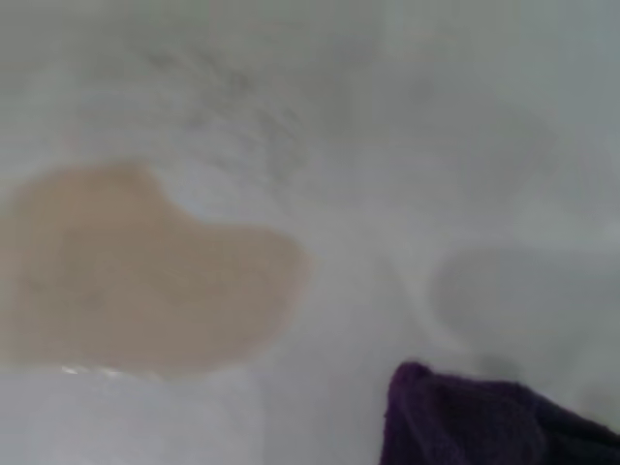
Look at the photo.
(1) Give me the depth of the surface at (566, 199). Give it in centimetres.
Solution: 23.4 cm
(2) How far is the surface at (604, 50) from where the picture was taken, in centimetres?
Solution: 25.7 cm
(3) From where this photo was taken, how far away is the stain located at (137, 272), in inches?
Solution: 8.4 in
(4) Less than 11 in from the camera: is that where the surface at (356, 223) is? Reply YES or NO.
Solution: YES
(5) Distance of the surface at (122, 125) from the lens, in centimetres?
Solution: 22.7 cm
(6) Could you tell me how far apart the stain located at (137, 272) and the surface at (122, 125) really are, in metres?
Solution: 0.058 m
